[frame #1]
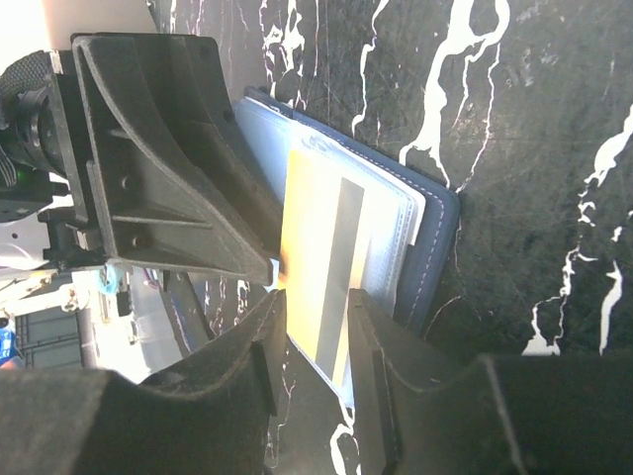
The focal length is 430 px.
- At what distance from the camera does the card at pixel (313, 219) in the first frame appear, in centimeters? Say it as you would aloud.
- Seventeen centimetres
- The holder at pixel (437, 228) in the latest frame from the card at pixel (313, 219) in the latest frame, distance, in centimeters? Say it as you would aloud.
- Six centimetres
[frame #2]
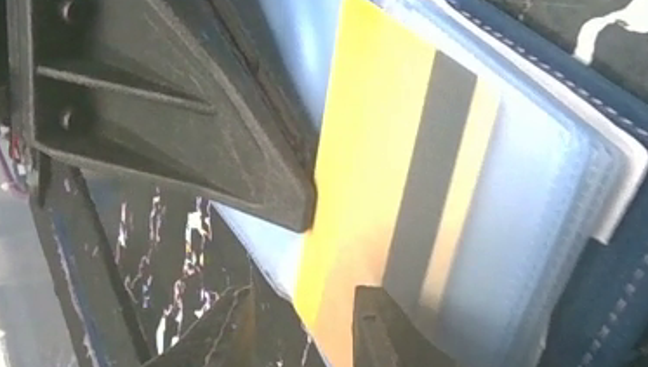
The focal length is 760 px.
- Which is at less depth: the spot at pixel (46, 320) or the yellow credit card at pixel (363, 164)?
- The yellow credit card at pixel (363, 164)
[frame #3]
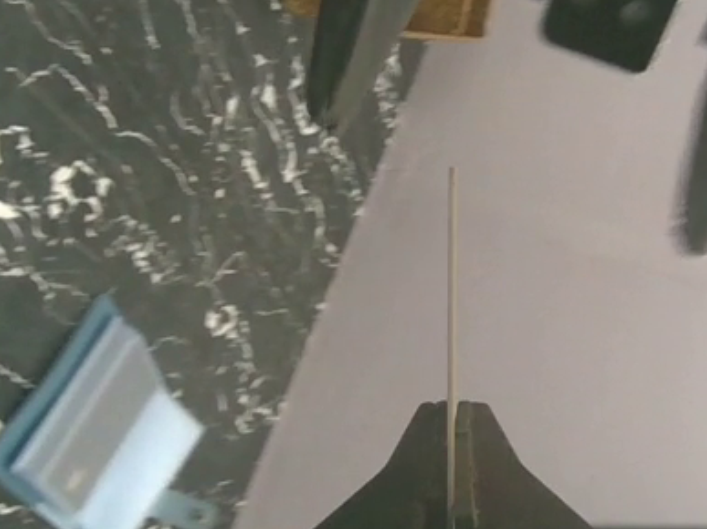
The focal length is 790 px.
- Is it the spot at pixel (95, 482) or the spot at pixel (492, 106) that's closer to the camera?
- The spot at pixel (95, 482)
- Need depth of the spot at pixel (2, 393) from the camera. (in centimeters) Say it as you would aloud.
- Thirty-nine centimetres
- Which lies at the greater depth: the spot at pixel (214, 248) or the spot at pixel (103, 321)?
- The spot at pixel (214, 248)
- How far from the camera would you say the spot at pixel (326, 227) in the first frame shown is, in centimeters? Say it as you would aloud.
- Sixteen centimetres
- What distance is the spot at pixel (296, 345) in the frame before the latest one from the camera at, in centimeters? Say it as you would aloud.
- Twenty-two centimetres
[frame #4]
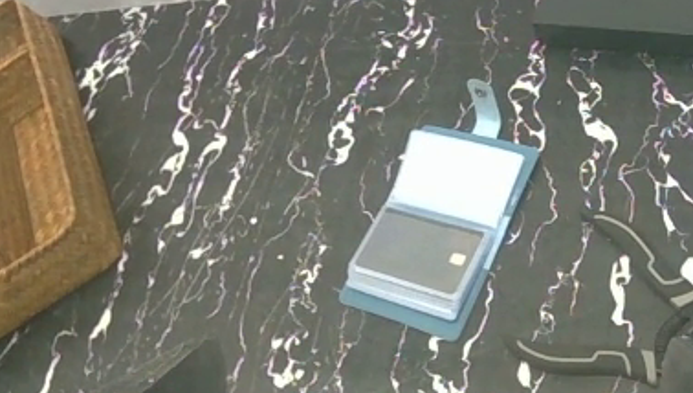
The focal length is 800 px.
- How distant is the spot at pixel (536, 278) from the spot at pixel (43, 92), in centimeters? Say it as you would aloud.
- Fifty centimetres
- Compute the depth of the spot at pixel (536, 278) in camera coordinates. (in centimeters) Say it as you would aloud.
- Fifty-four centimetres
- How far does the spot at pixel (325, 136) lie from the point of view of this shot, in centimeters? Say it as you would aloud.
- Sixty-nine centimetres
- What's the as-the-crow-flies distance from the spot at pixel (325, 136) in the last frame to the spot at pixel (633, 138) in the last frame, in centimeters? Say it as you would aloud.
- Twenty-six centimetres
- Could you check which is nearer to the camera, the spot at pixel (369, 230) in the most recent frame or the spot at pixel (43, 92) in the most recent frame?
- The spot at pixel (369, 230) in the most recent frame
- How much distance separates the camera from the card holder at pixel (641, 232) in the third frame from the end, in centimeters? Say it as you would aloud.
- Eleven centimetres
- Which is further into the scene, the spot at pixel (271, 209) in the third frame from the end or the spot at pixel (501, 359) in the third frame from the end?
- The spot at pixel (271, 209) in the third frame from the end
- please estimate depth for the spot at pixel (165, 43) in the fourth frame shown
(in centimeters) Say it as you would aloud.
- Eighty-five centimetres
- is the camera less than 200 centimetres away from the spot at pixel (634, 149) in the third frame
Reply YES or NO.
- YES
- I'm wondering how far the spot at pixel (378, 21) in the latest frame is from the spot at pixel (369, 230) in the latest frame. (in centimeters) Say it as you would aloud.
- Twenty-three centimetres
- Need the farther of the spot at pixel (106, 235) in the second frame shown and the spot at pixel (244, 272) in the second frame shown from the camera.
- The spot at pixel (106, 235) in the second frame shown
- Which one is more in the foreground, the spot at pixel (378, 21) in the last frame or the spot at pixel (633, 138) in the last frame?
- The spot at pixel (633, 138) in the last frame
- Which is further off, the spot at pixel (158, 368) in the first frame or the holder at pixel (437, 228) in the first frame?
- The spot at pixel (158, 368) in the first frame
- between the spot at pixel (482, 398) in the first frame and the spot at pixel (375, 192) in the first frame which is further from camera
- The spot at pixel (375, 192) in the first frame
